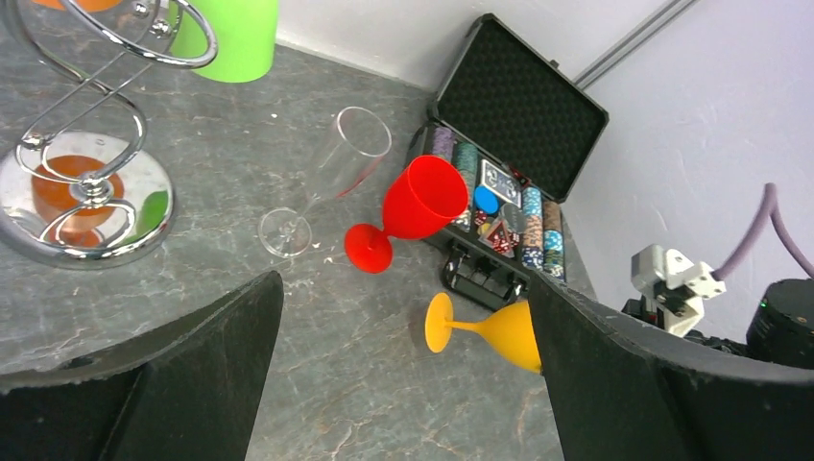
Does the rack at pixel (88, 206) lie on the left-hand or right-hand side of the gripper? Reply in plain English.
=> Looks like left.
how far forward must the claw go to be level with the rack at pixel (88, 206)
Reply in plain English.
=> 18.5 centimetres ahead.
